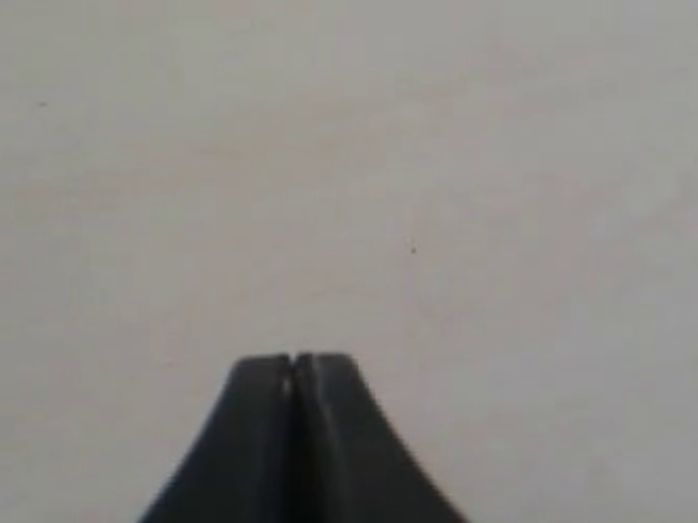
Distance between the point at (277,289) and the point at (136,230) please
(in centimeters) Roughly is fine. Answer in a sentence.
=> Taking depth into account, the point at (277,289) and the point at (136,230) are 6 centimeters apart.
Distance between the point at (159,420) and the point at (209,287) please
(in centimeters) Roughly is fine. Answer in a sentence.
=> Taking depth into account, the point at (159,420) and the point at (209,287) are 5 centimeters apart.
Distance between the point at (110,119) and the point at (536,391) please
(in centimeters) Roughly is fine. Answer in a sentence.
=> Taking depth into account, the point at (110,119) and the point at (536,391) are 20 centimeters apart.
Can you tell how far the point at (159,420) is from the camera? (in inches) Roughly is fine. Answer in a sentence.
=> The z-distance from the camera to the point at (159,420) is 13 inches.
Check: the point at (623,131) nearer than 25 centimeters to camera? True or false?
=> false
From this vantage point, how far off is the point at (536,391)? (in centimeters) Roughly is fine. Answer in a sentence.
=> Relative to the camera, the point at (536,391) sits at a depth of 34 centimeters.
